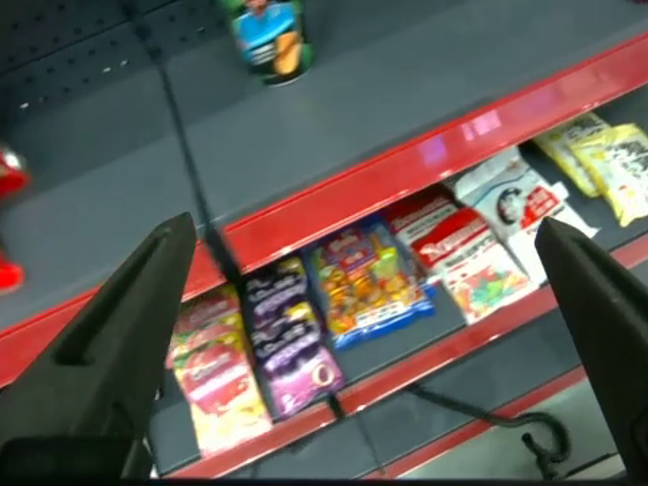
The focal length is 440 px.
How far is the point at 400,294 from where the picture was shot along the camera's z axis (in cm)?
70.4

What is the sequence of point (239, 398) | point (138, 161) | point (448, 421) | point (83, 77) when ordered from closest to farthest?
point (138, 161), point (83, 77), point (239, 398), point (448, 421)

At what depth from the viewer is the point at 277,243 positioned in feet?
1.172

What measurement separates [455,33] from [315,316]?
0.467 metres

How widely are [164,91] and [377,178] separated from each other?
286mm

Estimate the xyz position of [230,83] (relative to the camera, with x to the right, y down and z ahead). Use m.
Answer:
(-0.098, -0.166, 0.472)

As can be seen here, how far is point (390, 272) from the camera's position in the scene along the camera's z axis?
2.397 feet

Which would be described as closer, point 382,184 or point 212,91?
point 382,184

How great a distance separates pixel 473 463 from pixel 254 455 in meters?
0.557

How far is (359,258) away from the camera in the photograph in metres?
0.754

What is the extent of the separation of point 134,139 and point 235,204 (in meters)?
0.172

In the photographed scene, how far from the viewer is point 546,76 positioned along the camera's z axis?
35.4cm

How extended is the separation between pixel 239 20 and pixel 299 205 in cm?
18.2

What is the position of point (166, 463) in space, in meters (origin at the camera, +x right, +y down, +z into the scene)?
(-0.239, 0.337, 0.679)

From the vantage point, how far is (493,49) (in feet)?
1.282

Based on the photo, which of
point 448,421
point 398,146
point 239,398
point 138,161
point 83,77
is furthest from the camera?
point 448,421

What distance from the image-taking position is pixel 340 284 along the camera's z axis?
0.735m

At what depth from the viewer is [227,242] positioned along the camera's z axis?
35.3cm

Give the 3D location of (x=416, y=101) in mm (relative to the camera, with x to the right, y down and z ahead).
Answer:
(77, -117, 374)

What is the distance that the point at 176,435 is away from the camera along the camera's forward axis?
27.48 inches

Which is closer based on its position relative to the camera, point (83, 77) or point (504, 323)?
point (83, 77)

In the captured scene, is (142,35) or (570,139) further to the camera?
(570,139)

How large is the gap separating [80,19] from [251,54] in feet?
0.695
